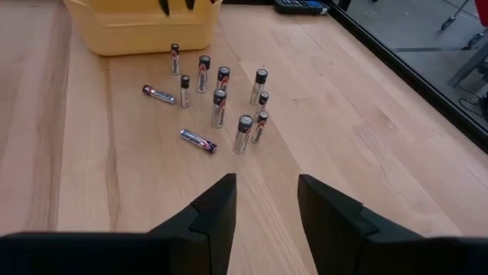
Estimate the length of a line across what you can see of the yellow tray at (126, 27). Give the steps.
True size ≈ 17.8 cm
Edge pixels: (77, 27), (213, 27)
Apparent size = 213 − 77 = 136 px
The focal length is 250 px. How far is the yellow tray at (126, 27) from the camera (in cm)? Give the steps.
Depth = focal length × true size ÷ apparent size = 250 × 17.8 ÷ 136 = 32.7 cm
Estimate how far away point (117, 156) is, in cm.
24.7
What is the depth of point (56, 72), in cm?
30.5
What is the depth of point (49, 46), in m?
0.34
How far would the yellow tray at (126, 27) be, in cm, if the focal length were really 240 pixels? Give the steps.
Depth = focal length × true size ÷ apparent size = 240 × 17.8 ÷ 136 = 31.4 cm
